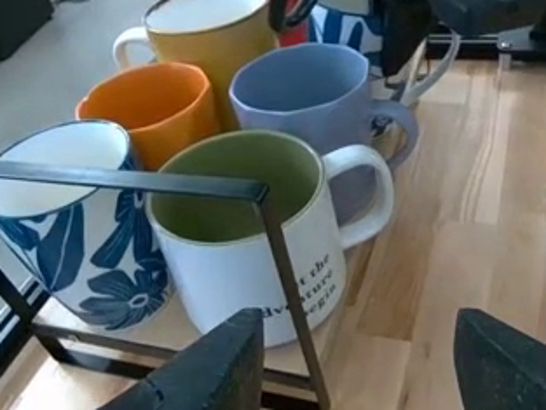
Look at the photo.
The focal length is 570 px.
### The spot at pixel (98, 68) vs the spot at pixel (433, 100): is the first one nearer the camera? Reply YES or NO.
NO

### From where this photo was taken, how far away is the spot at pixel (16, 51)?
3344 millimetres

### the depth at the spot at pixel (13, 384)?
394 millimetres

